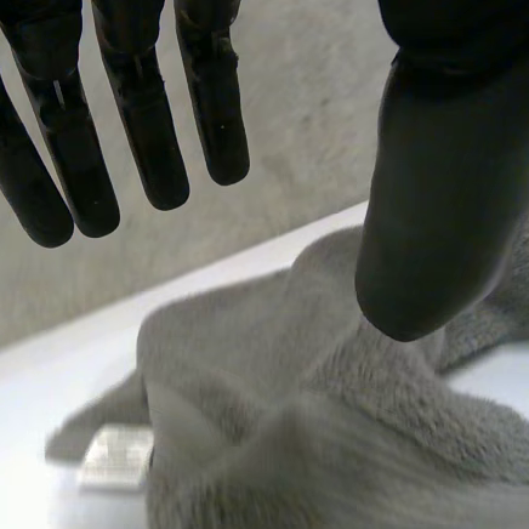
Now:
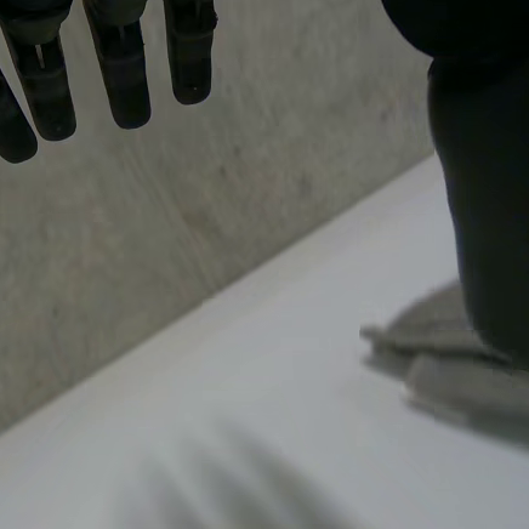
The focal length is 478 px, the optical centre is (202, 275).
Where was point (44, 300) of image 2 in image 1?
[121, 211]
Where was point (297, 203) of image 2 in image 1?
[372, 165]
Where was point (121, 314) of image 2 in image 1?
[187, 238]
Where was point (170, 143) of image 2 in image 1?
[262, 84]
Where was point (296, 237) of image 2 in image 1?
[364, 197]
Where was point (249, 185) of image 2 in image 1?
[329, 138]
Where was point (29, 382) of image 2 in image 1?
[95, 283]
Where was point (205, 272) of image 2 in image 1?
[271, 214]
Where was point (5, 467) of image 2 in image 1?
[71, 346]
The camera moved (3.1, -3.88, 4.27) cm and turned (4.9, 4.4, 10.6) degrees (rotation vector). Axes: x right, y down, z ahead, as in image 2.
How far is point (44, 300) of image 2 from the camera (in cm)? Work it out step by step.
Same point in image 1: (121, 211)
Lens distortion: small
With the camera's turn undone = (121, 211) rotated by (-4.9, -4.4, -10.6) degrees = (77, 271)
Shift in x = 77 - 44 = 33 px
Pixels from centre = 77 - 202 = -125 px
Depth = (focal length × move right - pixels from centre × move ahead) / shift = (478 × 3.1 - (-125) × 4.27) / 33 = (1481.8 - (-533.75)) / 33 = 2015.55 / 33 = 61.1 cm
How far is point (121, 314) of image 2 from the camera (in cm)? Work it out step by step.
Same point in image 1: (187, 238)
Lens distortion: small
With the camera's turn undone = (187, 238) rotated by (-4.9, -4.4, -10.6) degrees = (148, 285)
Shift in y = 285 - 314 = -29 px
Pixels from centre = 285 - 275 = 10 px
Depth = (focal length × move down - pixels from centre × move ahead) / shift = (478 × (-3.88) - 10 × 4.27) / (-29) = (-1854.64 - 42.7) / (-29) = -1897.34 / (-29) = 65.4 cm
